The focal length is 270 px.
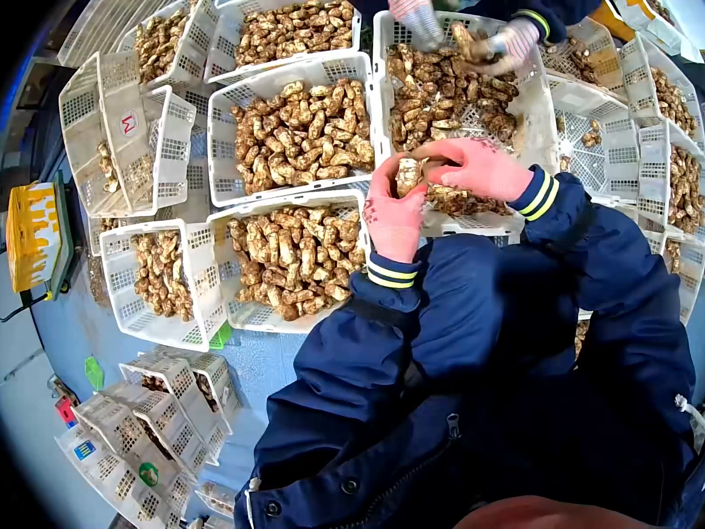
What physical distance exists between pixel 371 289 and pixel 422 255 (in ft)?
0.396

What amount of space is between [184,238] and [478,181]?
0.606 metres

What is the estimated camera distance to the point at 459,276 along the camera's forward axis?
352 millimetres

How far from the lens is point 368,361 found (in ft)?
0.994

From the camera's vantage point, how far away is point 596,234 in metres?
0.199

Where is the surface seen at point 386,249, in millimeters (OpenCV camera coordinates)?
(41, -18, 325)

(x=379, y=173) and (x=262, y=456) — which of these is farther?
(x=379, y=173)

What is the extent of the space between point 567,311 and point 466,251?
0.178 meters

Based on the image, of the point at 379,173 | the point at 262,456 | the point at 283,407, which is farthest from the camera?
the point at 379,173

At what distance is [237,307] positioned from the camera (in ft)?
2.600

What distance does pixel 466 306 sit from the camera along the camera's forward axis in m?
0.350

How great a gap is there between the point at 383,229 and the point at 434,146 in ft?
0.395

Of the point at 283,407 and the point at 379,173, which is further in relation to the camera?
the point at 379,173

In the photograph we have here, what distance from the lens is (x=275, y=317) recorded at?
770 mm

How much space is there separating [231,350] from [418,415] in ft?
3.071

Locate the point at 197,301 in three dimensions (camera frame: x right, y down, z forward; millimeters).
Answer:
(-390, 91, 594)

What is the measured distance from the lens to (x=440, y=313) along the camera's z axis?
1.208 feet

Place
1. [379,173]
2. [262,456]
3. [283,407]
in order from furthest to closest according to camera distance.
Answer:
[379,173] > [283,407] > [262,456]

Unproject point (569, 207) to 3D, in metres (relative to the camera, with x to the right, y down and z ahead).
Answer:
(0.225, -0.061, 0.212)

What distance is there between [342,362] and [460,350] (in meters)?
0.173

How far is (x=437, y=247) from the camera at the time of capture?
37.8 centimetres

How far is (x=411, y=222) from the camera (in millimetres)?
322
